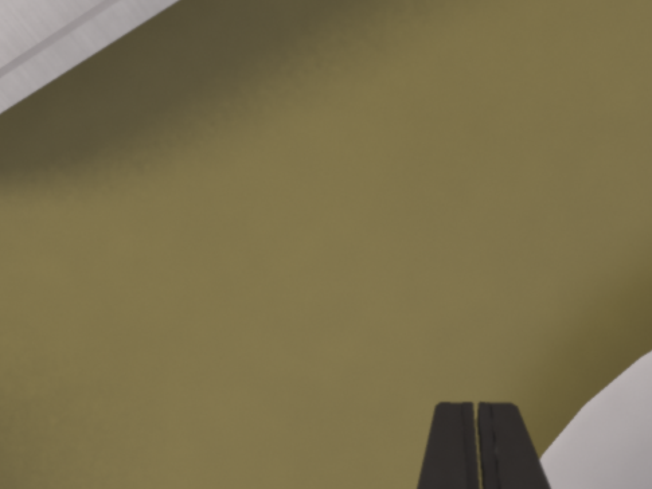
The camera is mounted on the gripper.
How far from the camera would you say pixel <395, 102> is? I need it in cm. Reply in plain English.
Measured from the camera, pixel <395, 102> is 17 cm away.
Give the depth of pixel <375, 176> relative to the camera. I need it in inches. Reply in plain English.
The distance between the lens and pixel <375, 176> is 7 in.
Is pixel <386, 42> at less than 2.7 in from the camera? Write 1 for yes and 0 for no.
0
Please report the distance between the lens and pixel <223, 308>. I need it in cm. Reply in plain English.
The camera sees pixel <223, 308> at a depth of 21 cm.
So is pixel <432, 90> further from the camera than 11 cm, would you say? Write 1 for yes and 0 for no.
1
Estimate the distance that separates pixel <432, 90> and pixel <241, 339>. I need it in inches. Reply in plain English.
Measured in 3D, the distance from pixel <432, 90> to pixel <241, 339> is 3 in.
